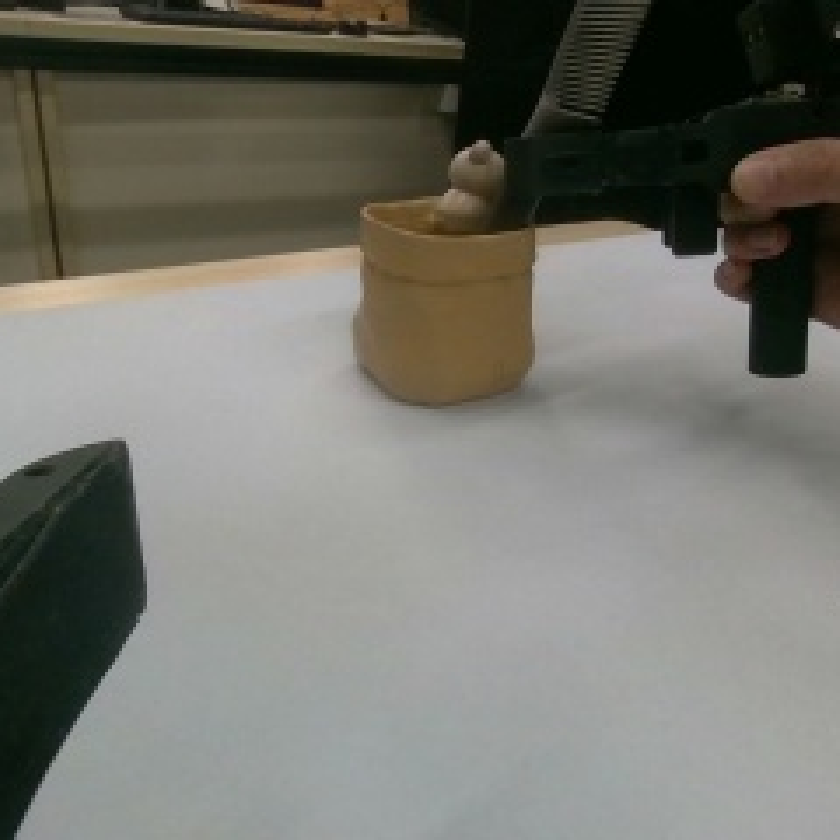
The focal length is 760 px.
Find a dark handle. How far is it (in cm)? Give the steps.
Location: (782, 288)
Edges: (754, 292), (813, 292)
Size in the image = 813 − 754 = 59 px
Actual size ≈ 2.3 cm
Depth = focal length × actual size / size in the image = 760 × 2.3 / 59 = 29.6 cm
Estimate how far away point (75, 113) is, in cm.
134.2
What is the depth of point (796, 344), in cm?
31.6
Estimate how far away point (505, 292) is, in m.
0.323
